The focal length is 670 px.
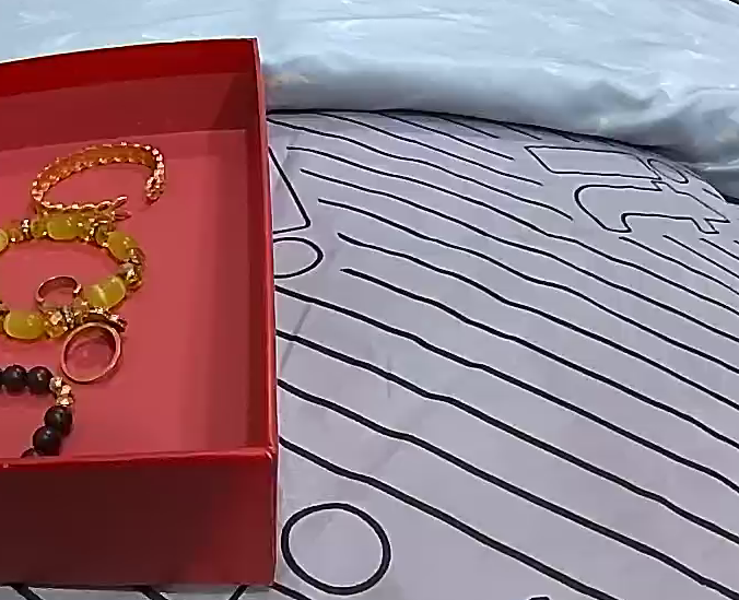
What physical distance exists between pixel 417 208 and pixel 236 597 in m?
0.18

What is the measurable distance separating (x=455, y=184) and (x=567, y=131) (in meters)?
0.11

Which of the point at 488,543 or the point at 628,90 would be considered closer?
the point at 488,543

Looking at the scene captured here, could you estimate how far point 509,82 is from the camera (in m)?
0.34

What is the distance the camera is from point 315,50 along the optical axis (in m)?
0.32

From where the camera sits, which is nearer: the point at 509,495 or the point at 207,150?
the point at 509,495

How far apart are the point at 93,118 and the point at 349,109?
12.6 centimetres

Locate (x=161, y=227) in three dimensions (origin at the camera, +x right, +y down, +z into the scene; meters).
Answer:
(-0.078, -0.029, 0.251)

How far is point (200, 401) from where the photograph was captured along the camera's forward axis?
18.5cm

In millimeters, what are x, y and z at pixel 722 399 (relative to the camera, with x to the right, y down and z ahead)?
(123, 28, 211)

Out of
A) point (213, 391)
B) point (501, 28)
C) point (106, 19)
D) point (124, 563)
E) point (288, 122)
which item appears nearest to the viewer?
point (124, 563)

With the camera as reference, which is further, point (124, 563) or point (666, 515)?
point (666, 515)

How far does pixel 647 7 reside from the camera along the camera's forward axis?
56.8 cm

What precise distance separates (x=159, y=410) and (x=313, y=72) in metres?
0.20

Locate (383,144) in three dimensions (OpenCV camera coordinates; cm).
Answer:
(0.8, -7.4, 31.7)

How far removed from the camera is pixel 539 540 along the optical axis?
6.38 inches

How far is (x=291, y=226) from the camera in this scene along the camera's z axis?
0.26 metres

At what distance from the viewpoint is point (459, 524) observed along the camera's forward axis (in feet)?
0.54

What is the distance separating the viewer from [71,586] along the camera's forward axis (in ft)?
0.45

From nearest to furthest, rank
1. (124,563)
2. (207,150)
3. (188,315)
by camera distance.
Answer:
1. (124,563)
2. (188,315)
3. (207,150)

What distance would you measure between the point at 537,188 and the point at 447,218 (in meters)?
0.06

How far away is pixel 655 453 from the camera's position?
7.44 inches

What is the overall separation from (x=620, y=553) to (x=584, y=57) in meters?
0.31
